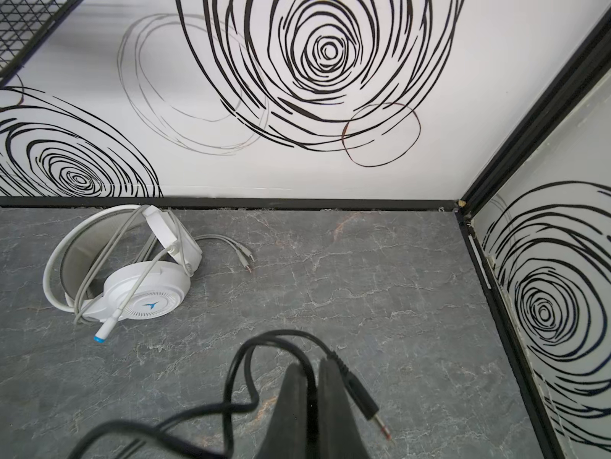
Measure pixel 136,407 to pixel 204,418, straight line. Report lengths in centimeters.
8.7 centimetres.
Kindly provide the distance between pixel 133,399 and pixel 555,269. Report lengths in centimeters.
59.2 centimetres.
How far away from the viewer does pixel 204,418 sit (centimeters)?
32.0 centimetres.
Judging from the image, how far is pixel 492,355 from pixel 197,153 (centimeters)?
54.2 centimetres.
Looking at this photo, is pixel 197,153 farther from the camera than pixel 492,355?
Yes.
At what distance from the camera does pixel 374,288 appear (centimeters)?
40.7 centimetres.
